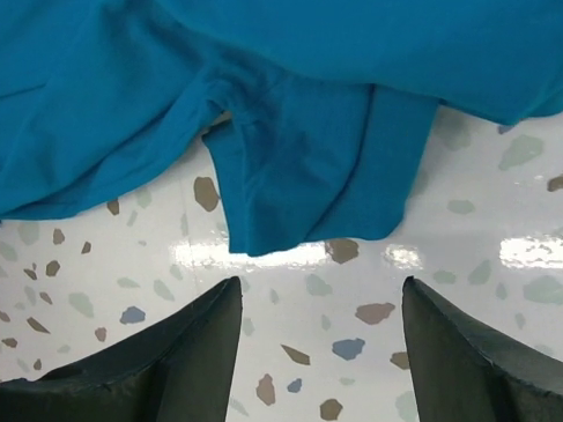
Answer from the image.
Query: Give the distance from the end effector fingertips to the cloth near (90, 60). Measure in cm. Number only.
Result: 15
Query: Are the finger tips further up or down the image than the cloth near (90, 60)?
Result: down
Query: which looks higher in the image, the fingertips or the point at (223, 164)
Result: the point at (223, 164)
